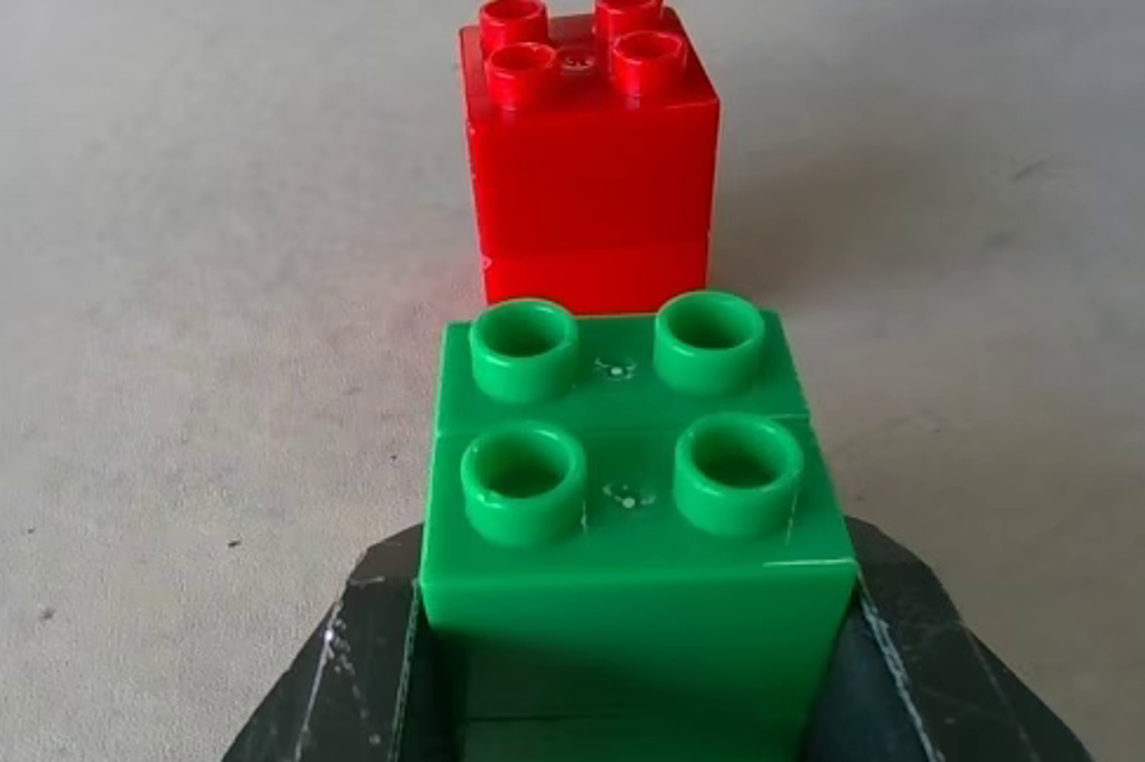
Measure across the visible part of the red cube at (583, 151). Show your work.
True size ≈ 3.0 cm
Endpoints: (468, 160), (719, 142)
Apparent size = √((719 - 468)² + (160 - 142)²) = 252 px
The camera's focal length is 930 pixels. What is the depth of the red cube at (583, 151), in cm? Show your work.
Distance from the camera = focal length × true size / apparent size = 930 × 3.0 / 252 = 11.1 cm
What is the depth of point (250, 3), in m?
0.23
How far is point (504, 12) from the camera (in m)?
0.12
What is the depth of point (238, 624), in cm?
10.7
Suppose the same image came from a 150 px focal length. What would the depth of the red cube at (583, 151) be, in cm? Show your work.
Distance from the camera = focal length × true size / apparent size = 150 × 3.0 / 252 = 1.8 cm
